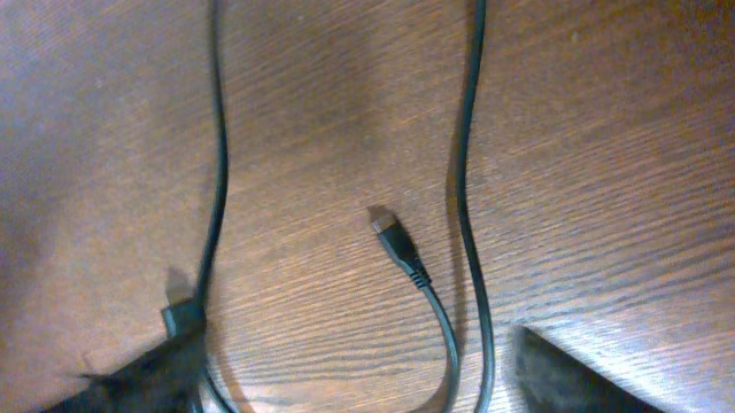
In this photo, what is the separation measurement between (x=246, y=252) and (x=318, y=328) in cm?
6.4

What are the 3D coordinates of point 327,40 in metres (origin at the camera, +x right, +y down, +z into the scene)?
(-0.021, -0.097, 0.218)

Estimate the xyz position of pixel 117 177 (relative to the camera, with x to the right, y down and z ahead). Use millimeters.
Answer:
(-166, -19, 249)

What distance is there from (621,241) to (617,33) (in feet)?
0.348

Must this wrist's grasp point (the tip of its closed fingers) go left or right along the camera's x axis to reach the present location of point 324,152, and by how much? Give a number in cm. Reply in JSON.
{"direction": "left", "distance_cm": 2.3}

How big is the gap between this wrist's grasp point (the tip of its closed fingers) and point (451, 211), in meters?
0.125

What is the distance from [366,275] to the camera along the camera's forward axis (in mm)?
216

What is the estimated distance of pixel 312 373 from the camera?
0.732 ft

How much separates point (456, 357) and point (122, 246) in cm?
22.5

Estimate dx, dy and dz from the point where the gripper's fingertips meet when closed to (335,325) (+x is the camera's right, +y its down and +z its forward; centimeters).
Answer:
(-1.7, 3.6, 12.5)

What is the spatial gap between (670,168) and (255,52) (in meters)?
0.236

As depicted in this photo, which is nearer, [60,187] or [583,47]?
[583,47]

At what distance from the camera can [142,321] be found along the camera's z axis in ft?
0.809

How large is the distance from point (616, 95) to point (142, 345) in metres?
0.320

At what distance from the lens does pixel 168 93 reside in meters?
0.240

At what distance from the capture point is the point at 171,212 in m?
0.241

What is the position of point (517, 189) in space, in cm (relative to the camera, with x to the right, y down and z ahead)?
(8.2, -0.8, 19.9)

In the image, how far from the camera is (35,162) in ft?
0.861

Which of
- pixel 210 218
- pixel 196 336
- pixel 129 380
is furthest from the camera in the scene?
pixel 210 218

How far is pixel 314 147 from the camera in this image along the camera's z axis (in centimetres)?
22.1

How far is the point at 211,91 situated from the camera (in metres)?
0.234

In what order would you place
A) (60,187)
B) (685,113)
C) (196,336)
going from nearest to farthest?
(196,336) < (685,113) < (60,187)

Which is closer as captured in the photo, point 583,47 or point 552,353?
point 552,353

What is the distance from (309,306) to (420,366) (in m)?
0.073

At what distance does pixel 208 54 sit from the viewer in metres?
0.234

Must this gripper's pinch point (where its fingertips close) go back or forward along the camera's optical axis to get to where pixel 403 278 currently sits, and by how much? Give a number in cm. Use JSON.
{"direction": "forward", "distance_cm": 11.7}
